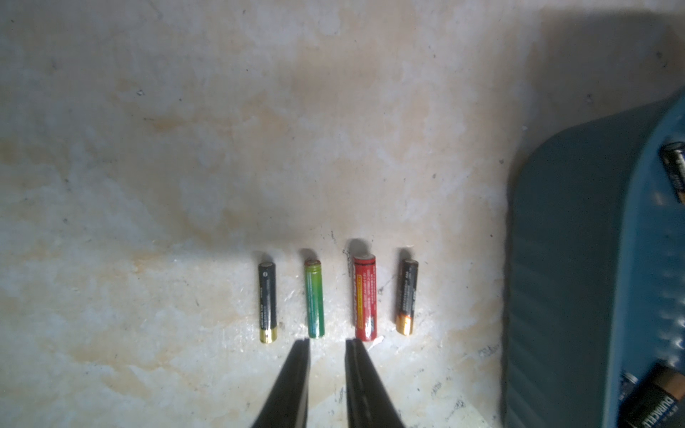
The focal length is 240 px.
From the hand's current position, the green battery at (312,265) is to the left.
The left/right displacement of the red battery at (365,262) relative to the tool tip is 1.7 cm to the right.
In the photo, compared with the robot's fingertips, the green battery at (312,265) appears higher.
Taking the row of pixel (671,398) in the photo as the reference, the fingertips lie above it.
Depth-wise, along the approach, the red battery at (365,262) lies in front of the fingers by 4.7 cm.
